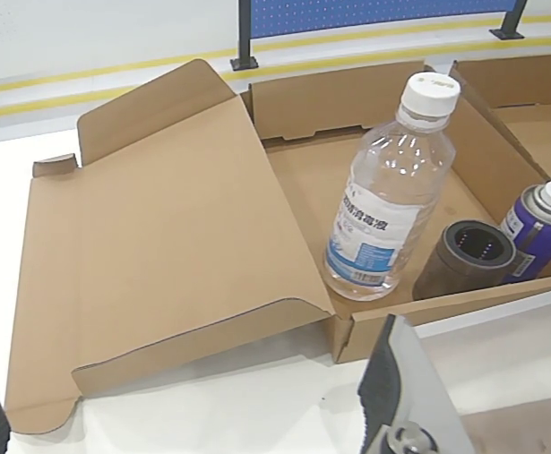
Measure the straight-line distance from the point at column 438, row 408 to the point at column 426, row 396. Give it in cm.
0.4 cm
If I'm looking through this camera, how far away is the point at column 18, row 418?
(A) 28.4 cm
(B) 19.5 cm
A
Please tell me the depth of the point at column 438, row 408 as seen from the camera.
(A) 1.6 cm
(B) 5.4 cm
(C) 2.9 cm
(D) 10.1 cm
D
